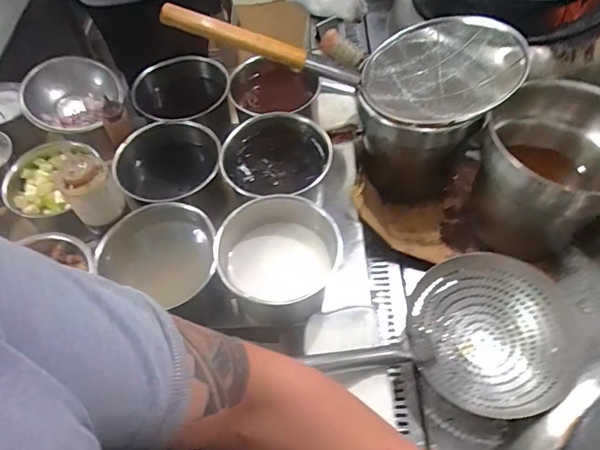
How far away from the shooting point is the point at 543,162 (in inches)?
31.05

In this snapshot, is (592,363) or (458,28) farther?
(458,28)

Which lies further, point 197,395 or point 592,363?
point 592,363

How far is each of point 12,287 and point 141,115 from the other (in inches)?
25.92

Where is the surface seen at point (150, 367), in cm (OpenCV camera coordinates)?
(-8.1, 7.7, 25.1)

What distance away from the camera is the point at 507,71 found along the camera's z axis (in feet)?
2.418

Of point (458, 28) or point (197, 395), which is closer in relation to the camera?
point (197, 395)

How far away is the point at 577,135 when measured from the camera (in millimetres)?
722

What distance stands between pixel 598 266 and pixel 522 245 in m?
0.123

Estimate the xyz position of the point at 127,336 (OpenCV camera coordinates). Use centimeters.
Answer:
(-9.2, 5.9, 24.6)

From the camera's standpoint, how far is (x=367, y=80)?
0.795m

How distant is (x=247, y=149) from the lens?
800 mm

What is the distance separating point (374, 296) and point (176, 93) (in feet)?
1.863

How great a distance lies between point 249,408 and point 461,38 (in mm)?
726

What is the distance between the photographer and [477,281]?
749 millimetres

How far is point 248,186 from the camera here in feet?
2.485

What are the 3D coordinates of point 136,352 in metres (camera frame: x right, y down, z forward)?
(-0.087, 0.068, 0.246)

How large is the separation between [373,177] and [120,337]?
32.22 inches

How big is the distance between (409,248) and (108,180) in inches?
19.98

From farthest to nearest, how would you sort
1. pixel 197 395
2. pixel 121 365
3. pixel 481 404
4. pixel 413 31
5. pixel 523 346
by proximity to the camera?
pixel 413 31
pixel 523 346
pixel 481 404
pixel 197 395
pixel 121 365

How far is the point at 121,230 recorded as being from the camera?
731mm

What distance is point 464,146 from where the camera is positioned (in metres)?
0.896

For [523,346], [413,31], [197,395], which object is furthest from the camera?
[413,31]
